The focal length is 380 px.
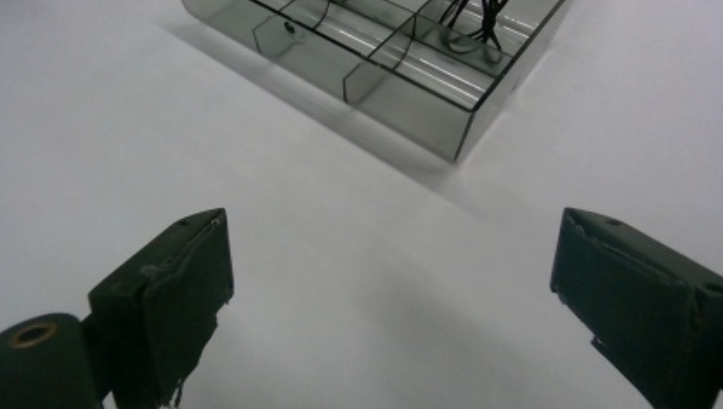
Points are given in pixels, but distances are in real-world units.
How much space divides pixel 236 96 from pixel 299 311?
0.123 metres

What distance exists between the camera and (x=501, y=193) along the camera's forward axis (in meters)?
0.175

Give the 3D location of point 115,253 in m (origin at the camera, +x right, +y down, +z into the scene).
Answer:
(-0.106, 0.021, 0.161)

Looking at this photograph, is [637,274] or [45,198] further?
[45,198]

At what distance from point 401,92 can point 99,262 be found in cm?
14.6

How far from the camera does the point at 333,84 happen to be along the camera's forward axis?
0.183 m

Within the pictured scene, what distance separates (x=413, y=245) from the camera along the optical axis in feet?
0.532

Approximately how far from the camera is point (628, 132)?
19.1 cm

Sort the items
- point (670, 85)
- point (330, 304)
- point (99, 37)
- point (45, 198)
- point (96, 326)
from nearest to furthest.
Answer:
point (96, 326), point (330, 304), point (45, 198), point (670, 85), point (99, 37)

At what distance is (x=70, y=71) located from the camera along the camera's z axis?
0.213m

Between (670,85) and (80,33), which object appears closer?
(670,85)

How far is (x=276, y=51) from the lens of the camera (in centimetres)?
19.3

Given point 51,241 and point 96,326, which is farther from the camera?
point 51,241

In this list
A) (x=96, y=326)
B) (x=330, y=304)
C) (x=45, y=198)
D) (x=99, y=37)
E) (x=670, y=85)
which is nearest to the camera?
(x=96, y=326)

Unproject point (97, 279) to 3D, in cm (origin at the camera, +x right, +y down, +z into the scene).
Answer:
(-11.0, 3.2, 15.6)

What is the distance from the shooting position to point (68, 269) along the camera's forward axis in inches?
6.22

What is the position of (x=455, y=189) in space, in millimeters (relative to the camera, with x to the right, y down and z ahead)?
(43, -7, 175)

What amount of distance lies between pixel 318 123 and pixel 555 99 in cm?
12.8

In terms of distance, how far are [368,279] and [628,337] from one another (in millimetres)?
97

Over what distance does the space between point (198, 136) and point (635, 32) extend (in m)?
0.262

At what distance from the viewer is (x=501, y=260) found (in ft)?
0.520

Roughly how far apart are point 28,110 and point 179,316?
206mm

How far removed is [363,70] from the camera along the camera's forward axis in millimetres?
159
